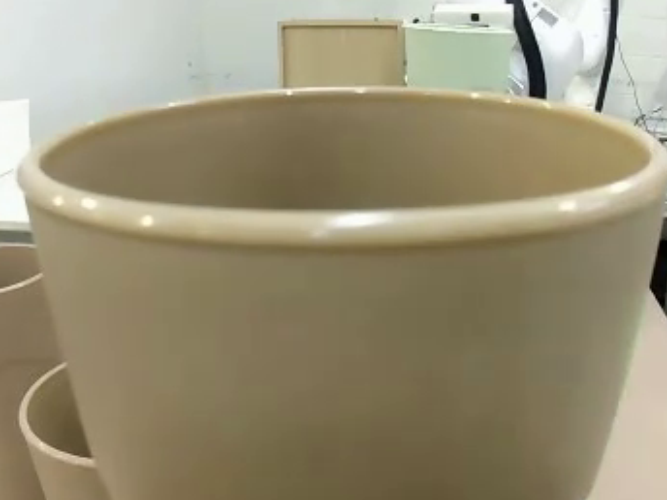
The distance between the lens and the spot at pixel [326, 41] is 2201 millimeters.
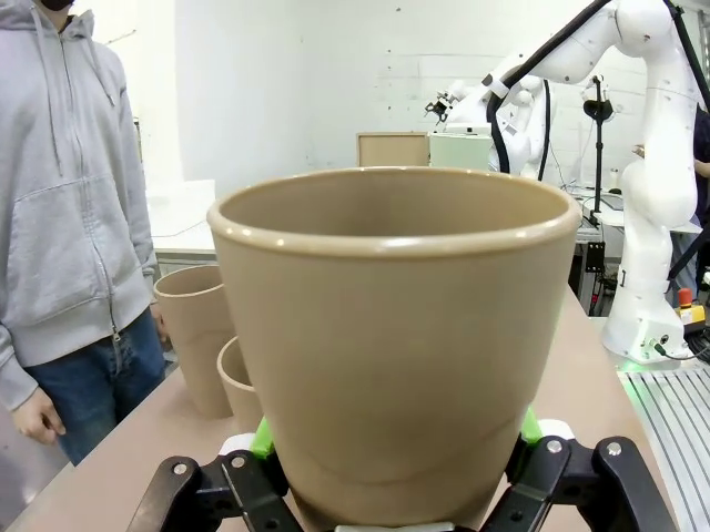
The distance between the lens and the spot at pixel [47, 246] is 494 millimeters.
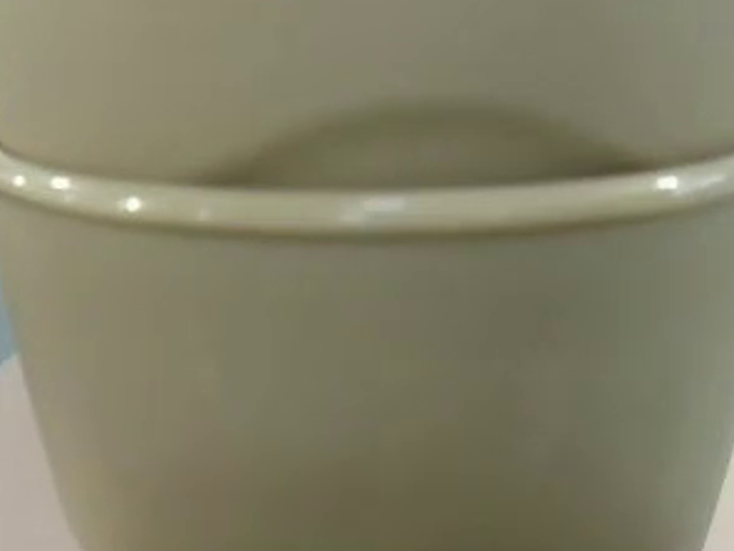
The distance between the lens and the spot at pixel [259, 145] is 59 millimeters.
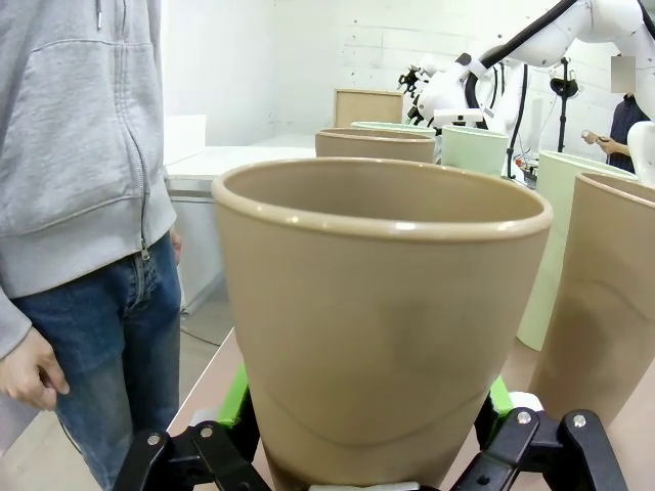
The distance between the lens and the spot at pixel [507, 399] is 96 millimeters.
